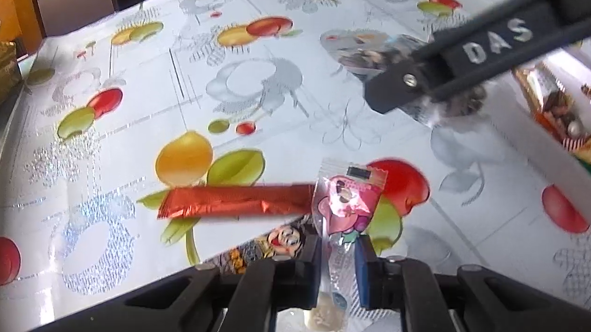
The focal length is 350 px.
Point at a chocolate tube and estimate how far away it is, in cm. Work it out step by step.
Pixel: (201, 201)
Opposite edges: (235, 186), (236, 217)
Apparent span = sqrt((236 - 235)**2 + (217 - 186)**2) = 31 px
True span ~ 2.2 cm
Distance = focal length * true span / apparent span = 350 * 2.2 / 31 = 24.8 cm
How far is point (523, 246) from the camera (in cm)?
22.2
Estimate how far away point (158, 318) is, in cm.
6.3
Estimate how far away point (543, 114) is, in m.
0.29
